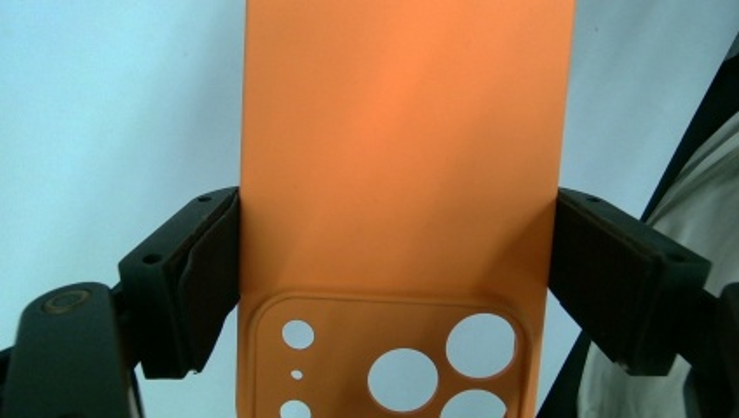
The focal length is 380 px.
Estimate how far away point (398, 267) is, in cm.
8.3
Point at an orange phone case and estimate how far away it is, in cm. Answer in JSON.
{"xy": [406, 91], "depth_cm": 8.0}
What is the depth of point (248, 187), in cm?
8.2
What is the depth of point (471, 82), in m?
0.080
